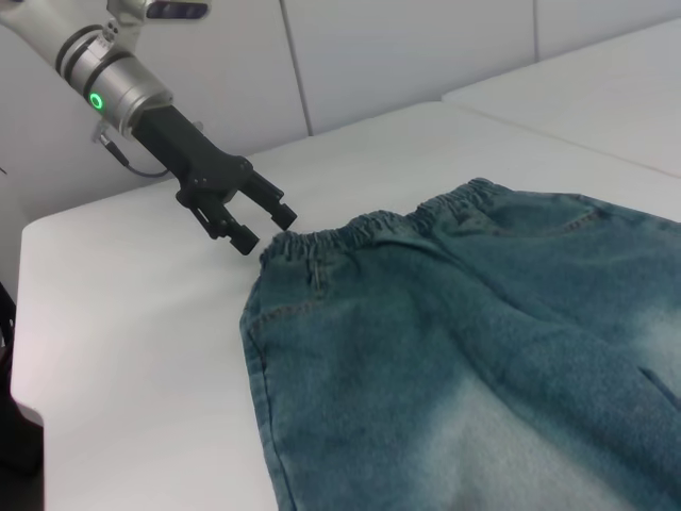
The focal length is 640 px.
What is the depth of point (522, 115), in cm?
81.8
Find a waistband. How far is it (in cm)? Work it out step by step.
Location: (476, 194)
Endpoints: (261, 259), (509, 190)
Span in the image = sqrt((509 - 261)^2 + (259 - 190)^2) = 257 px
Actual span ≈ 23.7 cm
Depth = focal length * actual span / span in the image = 640 * 23.7 / 257 = 59.0 cm
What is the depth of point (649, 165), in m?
0.622
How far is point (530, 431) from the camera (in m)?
0.355
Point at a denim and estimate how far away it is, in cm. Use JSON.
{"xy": [471, 351], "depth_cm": 42.3}
